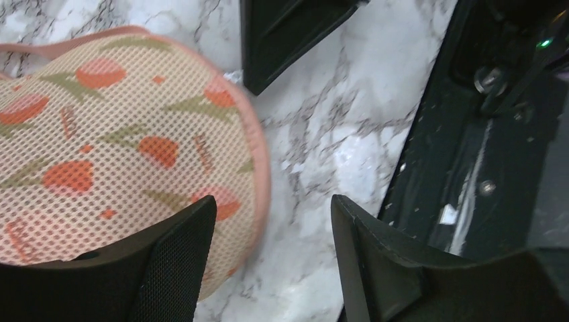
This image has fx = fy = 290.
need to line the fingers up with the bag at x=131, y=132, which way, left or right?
Left
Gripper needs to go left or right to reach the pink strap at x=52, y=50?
Left
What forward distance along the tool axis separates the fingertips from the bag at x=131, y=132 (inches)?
1.3 in
